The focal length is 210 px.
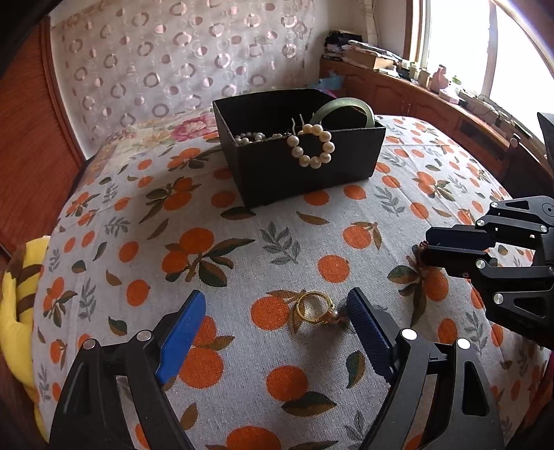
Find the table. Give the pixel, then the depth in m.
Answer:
[242, 242], 0.148 m

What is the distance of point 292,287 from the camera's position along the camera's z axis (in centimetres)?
12.7

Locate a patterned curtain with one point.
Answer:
(173, 62)

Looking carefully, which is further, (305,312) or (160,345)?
(305,312)

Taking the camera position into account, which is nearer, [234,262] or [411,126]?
[234,262]

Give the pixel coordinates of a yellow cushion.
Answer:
(17,305)

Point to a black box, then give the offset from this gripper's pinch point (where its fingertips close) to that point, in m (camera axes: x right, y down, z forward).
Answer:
[305,173], offset (0.022, -0.083, 0.029)

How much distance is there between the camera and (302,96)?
0.718ft

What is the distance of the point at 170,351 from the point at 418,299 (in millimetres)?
146

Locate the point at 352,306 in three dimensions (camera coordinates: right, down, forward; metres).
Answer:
(0.041, 0.038, 0.106)

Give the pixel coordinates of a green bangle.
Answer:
(343, 109)

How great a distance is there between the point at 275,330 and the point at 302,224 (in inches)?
3.13

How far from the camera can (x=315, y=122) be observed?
19.5 cm

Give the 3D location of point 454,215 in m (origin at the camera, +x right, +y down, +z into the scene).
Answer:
(0.184, -0.021, 0.163)

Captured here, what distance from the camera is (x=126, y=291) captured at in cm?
12.3

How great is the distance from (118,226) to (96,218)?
0.158 ft

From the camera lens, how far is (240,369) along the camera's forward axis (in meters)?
0.097

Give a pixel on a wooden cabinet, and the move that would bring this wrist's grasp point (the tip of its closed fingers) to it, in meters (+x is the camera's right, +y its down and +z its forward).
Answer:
[433,100], offset (0.962, -0.861, 0.709)

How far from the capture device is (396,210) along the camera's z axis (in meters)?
0.166

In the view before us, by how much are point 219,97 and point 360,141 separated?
6.564ft

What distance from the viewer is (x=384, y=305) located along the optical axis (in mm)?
116

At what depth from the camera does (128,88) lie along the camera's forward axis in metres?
1.173

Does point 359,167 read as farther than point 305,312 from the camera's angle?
Yes
